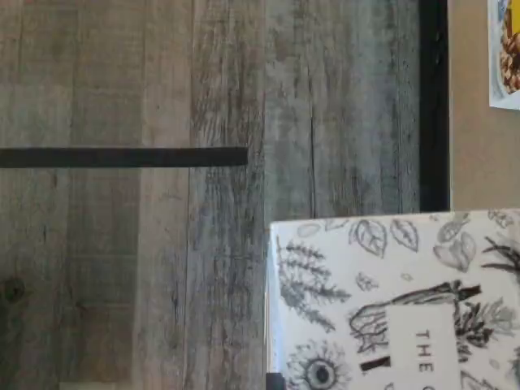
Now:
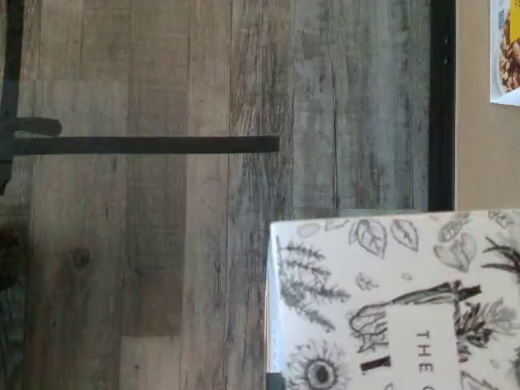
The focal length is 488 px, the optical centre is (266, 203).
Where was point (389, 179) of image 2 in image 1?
[374, 197]
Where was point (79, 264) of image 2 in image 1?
[11, 297]
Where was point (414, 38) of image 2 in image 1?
[401, 37]
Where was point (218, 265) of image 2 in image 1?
[175, 297]
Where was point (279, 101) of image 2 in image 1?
[247, 107]
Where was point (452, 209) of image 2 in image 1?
hidden
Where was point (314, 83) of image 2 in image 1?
[287, 87]
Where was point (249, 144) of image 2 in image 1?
[215, 156]
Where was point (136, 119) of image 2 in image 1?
[81, 128]
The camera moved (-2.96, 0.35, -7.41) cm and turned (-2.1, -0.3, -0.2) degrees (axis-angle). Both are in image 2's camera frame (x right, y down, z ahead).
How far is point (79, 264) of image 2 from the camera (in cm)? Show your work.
Match in image 1: (11, 297)
Lens distortion: small
With the camera's turn undone = (11, 297) rotated by (2.1, 0.3, 0.2) degrees = (16, 277)
Disparity in x = 16 - 79 = -63 px
Pixels from centre = 16 - 266 = -250 px
Depth = (focal length * move right - pixels from centre * move ahead) / disparity = (488 * (-2.96) - (-250) * (-7.41)) / (-63) = (-1444.48 - 1852.5) / (-63) = -3296.98 / (-63) = 52.3 cm
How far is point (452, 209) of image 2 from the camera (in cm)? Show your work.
Match in image 1: hidden, so can't triangulate
Depth by eye ~ 48.6 cm
